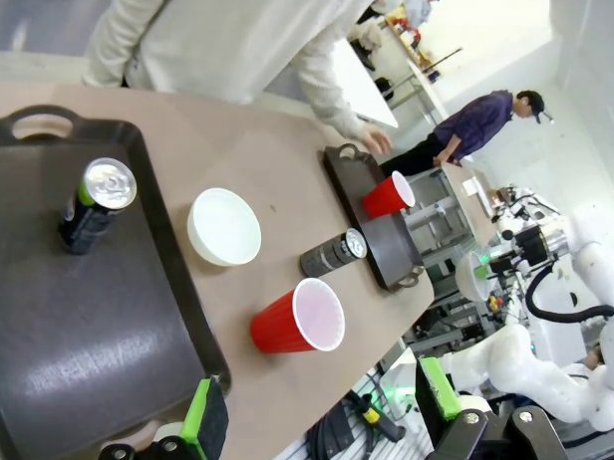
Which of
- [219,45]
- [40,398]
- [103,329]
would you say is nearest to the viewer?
[40,398]

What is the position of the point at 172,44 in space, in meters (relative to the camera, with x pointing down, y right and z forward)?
(-0.319, -0.225, 0.532)

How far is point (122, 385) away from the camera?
331mm

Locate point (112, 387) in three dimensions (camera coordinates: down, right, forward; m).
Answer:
(0.167, -0.206, 0.319)

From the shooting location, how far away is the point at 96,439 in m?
0.280

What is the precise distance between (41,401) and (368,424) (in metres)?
0.625

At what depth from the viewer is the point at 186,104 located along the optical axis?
614mm

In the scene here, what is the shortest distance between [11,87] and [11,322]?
0.996 feet

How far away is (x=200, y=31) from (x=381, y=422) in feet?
2.681

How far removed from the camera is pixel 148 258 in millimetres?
439

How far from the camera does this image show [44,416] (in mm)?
243

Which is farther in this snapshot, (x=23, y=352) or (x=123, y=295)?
(x=123, y=295)

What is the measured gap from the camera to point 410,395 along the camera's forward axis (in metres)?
0.766

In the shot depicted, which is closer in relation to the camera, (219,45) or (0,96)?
(0,96)

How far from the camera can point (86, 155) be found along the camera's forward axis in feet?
1.352

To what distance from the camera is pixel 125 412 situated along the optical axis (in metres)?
0.324

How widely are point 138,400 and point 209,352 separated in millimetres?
119

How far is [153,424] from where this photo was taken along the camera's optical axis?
0.346 metres

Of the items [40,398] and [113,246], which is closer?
[40,398]

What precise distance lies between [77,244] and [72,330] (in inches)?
3.68

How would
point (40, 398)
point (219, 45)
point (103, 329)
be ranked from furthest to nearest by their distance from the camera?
point (219, 45) → point (103, 329) → point (40, 398)

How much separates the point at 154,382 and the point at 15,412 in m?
0.177

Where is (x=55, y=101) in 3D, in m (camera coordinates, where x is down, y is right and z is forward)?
(-0.180, -0.342, 0.389)
